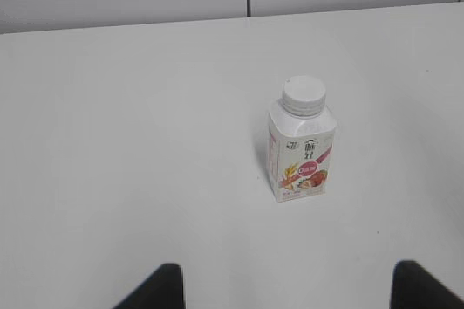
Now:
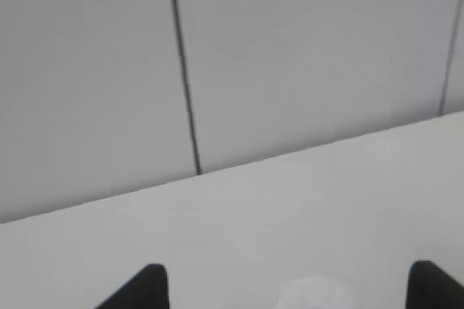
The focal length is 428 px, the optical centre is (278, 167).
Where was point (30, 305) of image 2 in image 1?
[164, 86]
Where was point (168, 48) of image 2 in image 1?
out of view
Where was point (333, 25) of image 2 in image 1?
out of view
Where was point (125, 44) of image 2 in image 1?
out of view
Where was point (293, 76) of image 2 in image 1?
out of view
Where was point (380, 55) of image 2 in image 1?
out of view
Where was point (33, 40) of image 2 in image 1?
out of view
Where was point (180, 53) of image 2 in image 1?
out of view
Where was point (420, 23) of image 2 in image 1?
out of view
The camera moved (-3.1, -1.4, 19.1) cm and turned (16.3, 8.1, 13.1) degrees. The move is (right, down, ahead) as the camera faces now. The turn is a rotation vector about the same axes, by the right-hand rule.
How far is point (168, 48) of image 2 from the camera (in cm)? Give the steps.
Same point in image 1: out of view, so can't triangulate
Depth ~ 46.7 cm
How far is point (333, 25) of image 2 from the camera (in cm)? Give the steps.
Same point in image 1: out of view, so can't triangulate
Depth ~ 53.5 cm
